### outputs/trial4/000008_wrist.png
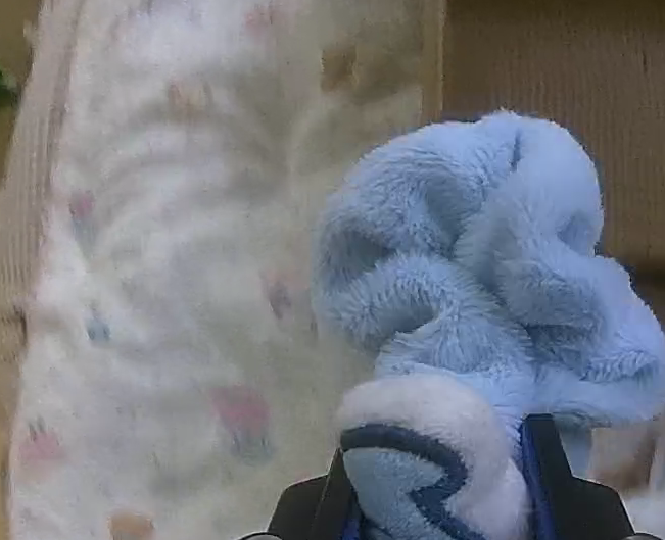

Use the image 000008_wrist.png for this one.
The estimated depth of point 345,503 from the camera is 9cm.
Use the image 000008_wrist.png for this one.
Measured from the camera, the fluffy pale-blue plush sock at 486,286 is 12cm away.
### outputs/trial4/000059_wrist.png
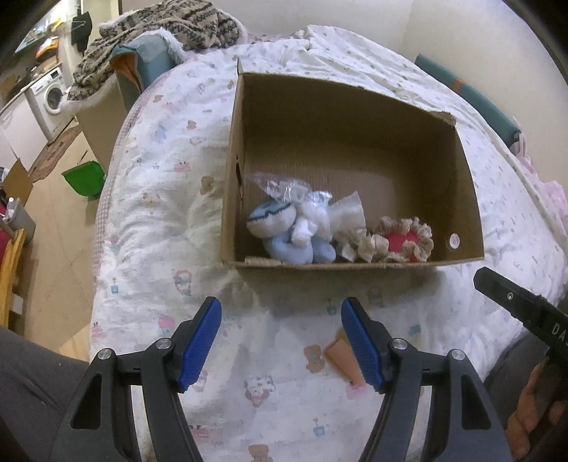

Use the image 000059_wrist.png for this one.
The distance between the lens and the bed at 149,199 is 24cm.
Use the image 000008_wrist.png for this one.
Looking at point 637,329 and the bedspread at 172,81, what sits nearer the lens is point 637,329.
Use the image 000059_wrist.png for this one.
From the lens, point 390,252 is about 23cm away.
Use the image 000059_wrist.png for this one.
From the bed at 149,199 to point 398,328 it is 34cm.
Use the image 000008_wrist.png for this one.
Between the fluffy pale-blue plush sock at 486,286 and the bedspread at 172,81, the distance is 23cm.
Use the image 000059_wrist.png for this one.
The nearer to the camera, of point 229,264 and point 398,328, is point 229,264.
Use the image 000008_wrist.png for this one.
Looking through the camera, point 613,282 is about 12cm away.
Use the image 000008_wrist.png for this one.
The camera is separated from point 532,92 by 28cm.
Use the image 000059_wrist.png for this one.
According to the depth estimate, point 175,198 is 26cm from the camera.
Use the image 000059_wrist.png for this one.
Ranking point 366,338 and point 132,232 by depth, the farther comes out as point 132,232.
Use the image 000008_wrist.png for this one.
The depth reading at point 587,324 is 12cm.
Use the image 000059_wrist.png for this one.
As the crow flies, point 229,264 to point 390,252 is 18cm.
